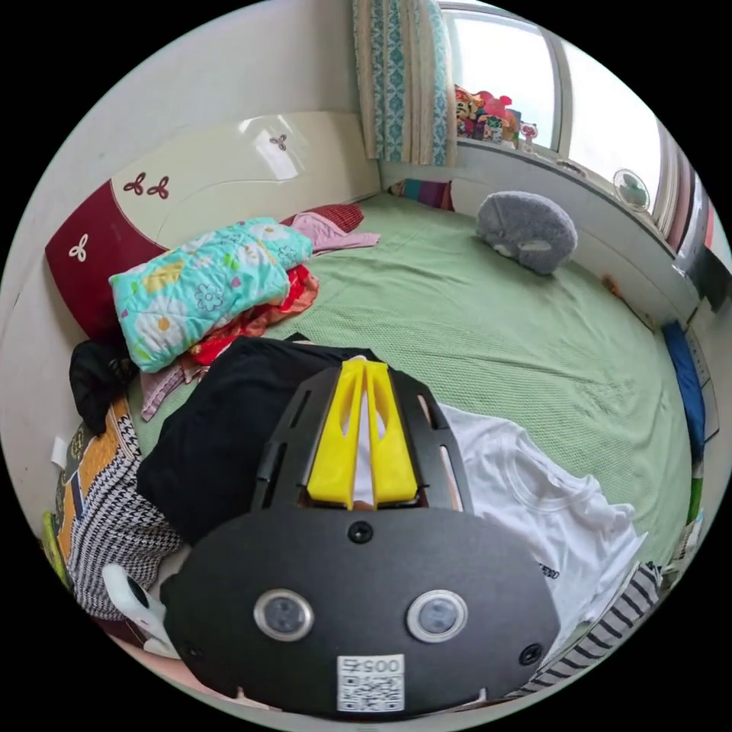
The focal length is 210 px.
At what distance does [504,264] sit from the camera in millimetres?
610

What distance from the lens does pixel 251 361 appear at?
0.876 ft

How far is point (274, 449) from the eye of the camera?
7.0 cm

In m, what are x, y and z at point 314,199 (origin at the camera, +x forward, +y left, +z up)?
(0.758, 0.241, 0.769)

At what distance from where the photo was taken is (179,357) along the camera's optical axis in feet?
1.220

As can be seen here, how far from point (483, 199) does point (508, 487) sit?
47.93 inches

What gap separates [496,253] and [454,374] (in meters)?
0.631

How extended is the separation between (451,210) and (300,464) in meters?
1.309

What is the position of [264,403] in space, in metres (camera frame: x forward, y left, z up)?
(0.241, 0.127, -0.040)

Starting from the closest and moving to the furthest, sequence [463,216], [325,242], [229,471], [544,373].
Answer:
[229,471] → [544,373] → [325,242] → [463,216]

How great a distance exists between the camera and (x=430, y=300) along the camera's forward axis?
0.489 meters

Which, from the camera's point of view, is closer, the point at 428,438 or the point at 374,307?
the point at 428,438

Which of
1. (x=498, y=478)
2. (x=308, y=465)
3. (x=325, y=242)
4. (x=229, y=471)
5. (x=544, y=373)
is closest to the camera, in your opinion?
(x=308, y=465)

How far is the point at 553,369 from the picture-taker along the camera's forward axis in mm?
362

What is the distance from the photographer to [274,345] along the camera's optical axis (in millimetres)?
277

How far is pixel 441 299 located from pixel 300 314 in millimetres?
351

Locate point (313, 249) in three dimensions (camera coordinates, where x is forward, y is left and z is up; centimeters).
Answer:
(65.7, 18.9, 42.0)

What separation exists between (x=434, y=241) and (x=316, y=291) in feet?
1.627

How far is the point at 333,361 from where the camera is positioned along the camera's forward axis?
0.895 feet

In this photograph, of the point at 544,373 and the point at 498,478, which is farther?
the point at 544,373

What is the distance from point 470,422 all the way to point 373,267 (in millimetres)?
500

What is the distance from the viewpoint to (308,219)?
0.651 meters
